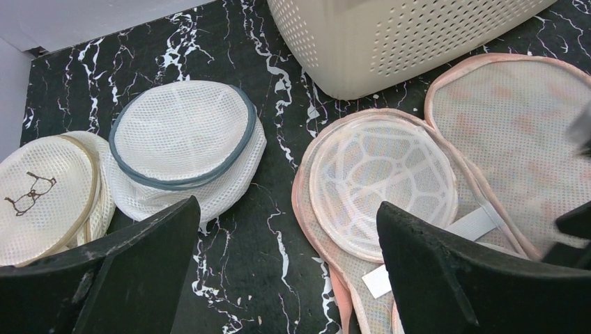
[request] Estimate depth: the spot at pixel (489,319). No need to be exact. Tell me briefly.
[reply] Relative to the camera, the spot at pixel (489,319) sits at a depth of 0.06 metres.
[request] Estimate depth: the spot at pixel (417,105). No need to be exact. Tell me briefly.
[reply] Relative to the camera, the spot at pixel (417,105) sits at a depth of 0.36 metres.
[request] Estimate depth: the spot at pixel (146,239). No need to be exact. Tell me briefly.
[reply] Relative to the camera, the spot at pixel (146,239) sits at a depth of 0.10 metres.
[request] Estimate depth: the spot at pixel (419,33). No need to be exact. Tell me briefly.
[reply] Relative to the camera, the spot at pixel (419,33) sits at a depth of 0.28 metres.
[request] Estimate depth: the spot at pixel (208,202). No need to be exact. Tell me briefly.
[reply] Relative to the camera, the spot at pixel (208,202) sits at a depth of 0.31 metres.
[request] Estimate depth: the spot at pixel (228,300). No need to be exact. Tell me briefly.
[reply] Relative to the camera, the spot at pixel (228,300) sits at a depth of 0.31 metres.
